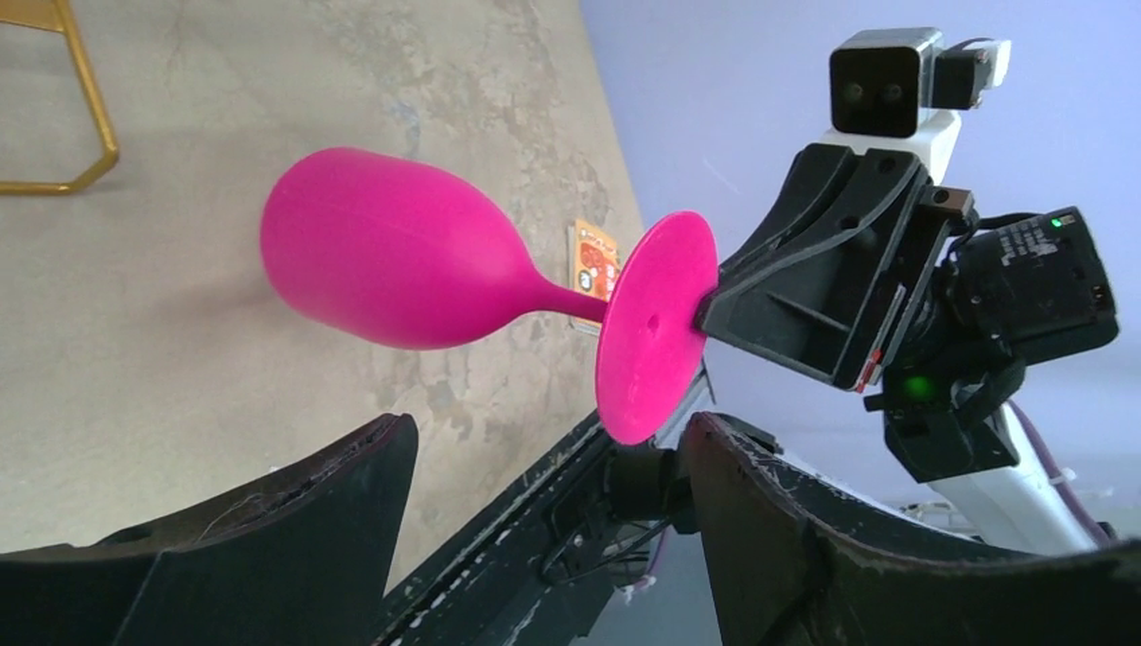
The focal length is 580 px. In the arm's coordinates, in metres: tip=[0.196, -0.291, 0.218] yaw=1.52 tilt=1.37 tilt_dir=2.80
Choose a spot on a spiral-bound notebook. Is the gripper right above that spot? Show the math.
Spiral-bound notebook: at (596, 261)
Where the gripper would land: (180, 481)
Error right in the image ≈ 0.321 m
Error up in the image ≈ 0.251 m
Image right, in the arm's axes = (cos(yaw), sin(yaw)) = (cos(1.52), sin(1.52)) = (0.051, 0.999)
Image up, in the arm's axes = (-sin(yaw), cos(yaw)) = (-0.999, 0.051)
Move = error right · image right + error up · image up = 0.321 · (0.051, 0.999) + 0.251 · (-0.999, 0.051) = (-0.234, 0.333) m
New position = tip + move = (0.196, -0.291) + (-0.234, 0.333) = (-0.038, 0.042) m
Length of the move = √((-0.234)² + 0.333²) = 0.407 m
Lined up (within 0.02 m)? 0.407 ≥ 0.02, so no
